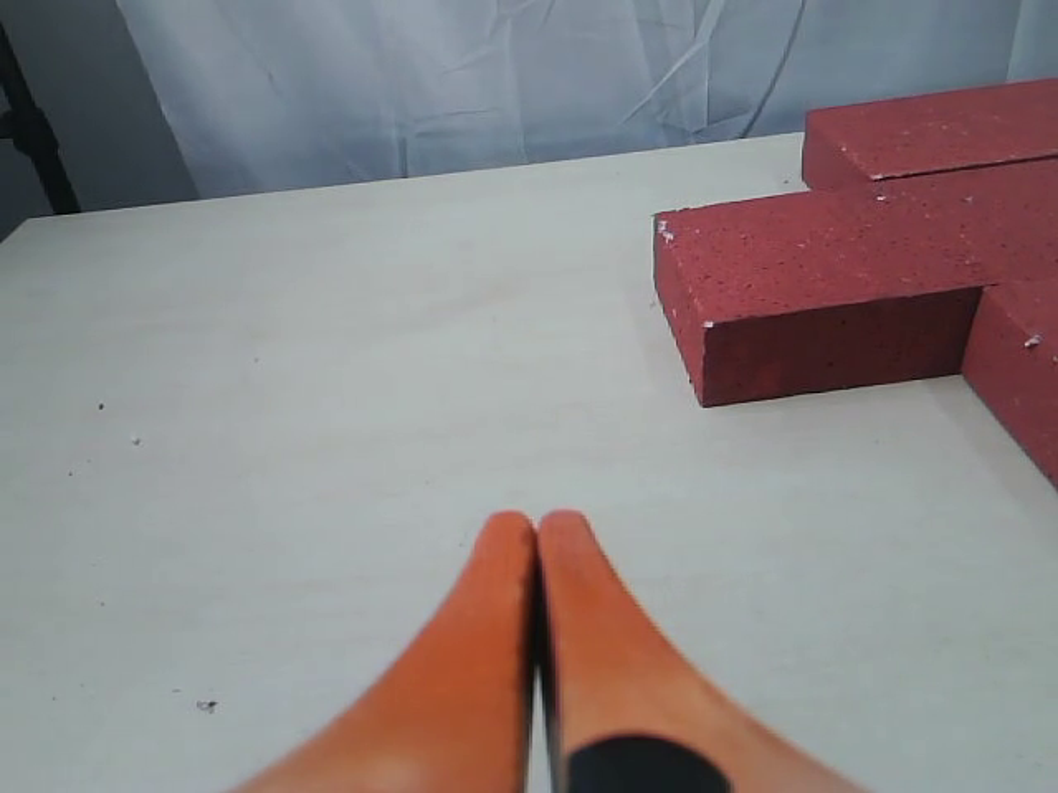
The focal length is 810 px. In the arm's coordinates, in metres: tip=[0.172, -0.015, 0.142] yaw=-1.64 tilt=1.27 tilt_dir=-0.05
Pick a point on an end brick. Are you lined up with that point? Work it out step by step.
End brick: pixel (810, 289)
Where the gripper would land if lowered straight down: below the picture
Error right in the picture ≈ 0.127 m
Error up in the picture ≈ 0.252 m
Picture right, in the arm's axes = (cos(yaw), sin(yaw)) = (cos(-1.64), sin(-1.64)) = (-0.069, -0.998)
Picture up, in the arm's axes = (-sin(yaw), cos(yaw)) = (0.998, -0.069)
Move = error right * picture right + error up * picture up = 0.127 * (-0.069, -0.998) + 0.252 * (0.998, -0.069) = (0.243, -0.144) m
Goal = tip + move = (0.172, -0.015) + (0.243, -0.144) = (0.415, -0.159) m
Length of the move = sqrt(0.243^2 + (-0.144)^2) = 0.282 m
Lined up (within 0.02 m)? 0.282 >= 0.02, so no
